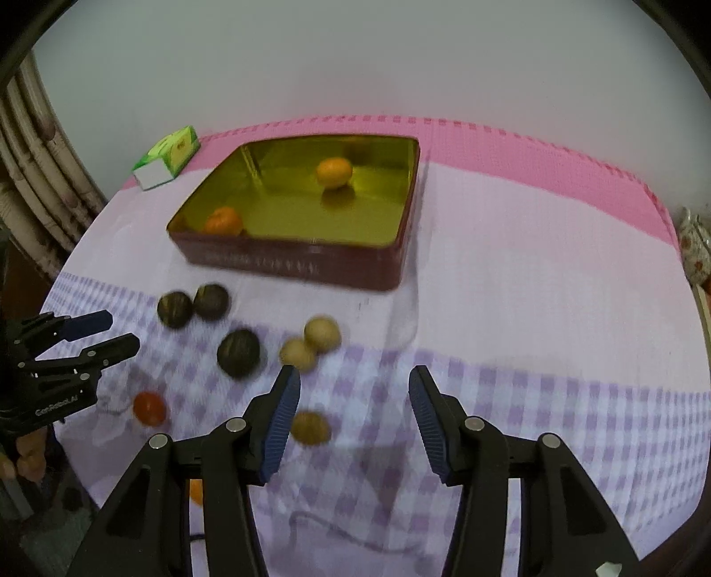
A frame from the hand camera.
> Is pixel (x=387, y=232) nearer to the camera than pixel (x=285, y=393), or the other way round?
pixel (x=285, y=393)
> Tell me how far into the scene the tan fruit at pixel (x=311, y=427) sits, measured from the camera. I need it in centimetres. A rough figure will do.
approx. 15 cm
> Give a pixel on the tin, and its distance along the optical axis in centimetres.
(x=289, y=266), 21 cm
